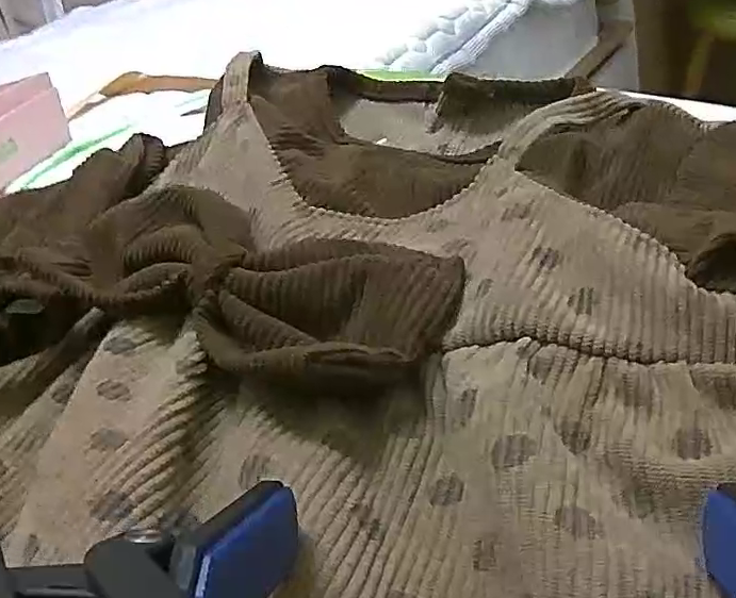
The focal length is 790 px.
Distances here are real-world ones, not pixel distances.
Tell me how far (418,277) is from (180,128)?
14.50 inches

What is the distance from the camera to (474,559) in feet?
0.506

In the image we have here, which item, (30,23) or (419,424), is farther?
(30,23)

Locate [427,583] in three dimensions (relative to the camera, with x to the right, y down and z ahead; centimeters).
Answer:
(1.1, 5.7, 15.2)

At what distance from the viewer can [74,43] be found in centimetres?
131.9

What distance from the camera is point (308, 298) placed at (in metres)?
0.205

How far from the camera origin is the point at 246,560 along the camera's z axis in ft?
0.374

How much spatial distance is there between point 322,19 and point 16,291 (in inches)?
27.94

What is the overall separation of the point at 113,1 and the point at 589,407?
79.03 inches

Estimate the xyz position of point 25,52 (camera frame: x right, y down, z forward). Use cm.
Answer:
(-71.3, -49.4, 147.1)

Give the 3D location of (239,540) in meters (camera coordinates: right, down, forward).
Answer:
(-0.020, 0.035, 0.112)

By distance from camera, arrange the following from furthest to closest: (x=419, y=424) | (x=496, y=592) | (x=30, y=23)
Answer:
1. (x=30, y=23)
2. (x=419, y=424)
3. (x=496, y=592)

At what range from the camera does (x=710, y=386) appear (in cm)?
16.0

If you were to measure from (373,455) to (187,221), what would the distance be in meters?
0.098

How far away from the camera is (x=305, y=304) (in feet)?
0.671

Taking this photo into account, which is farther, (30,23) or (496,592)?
(30,23)

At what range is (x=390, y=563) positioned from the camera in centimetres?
15.6

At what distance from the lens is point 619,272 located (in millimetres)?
205

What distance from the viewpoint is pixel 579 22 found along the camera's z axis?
111.2 centimetres

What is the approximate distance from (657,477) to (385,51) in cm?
60.7

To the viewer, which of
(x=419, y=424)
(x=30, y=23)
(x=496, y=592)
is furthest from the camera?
(x=30, y=23)
